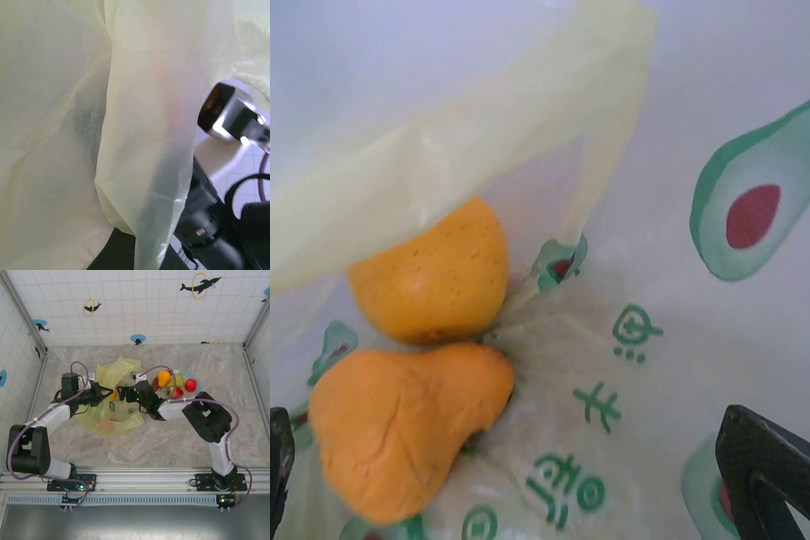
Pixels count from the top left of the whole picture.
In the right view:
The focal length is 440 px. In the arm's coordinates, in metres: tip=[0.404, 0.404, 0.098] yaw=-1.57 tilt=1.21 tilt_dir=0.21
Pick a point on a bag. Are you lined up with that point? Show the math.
Bag: at (640, 337)
Where the gripper would land if lowered straight down: (621, 509)
Error right in the image: about 0.019 m
Error up in the image: about 0.064 m
Image right, in the arm's axes = (cos(yaw), sin(yaw)) = (cos(-1.57), sin(-1.57)) = (0.001, -1.000)
Image up, in the arm's axes = (-sin(yaw), cos(yaw)) = (1.000, 0.001)
Move = error right * image right + error up * image up = 0.019 * (0.001, -1.000) + 0.064 * (1.000, 0.001) = (0.064, -0.019) m
New position = tip + move = (0.404, 0.404) + (0.064, -0.019) = (0.468, 0.385) m
Distance to move = sqrt(0.064^2 + (-0.019)^2) = 0.067 m
Lined up (within 0.02 m)? 0.067 >= 0.02, so no
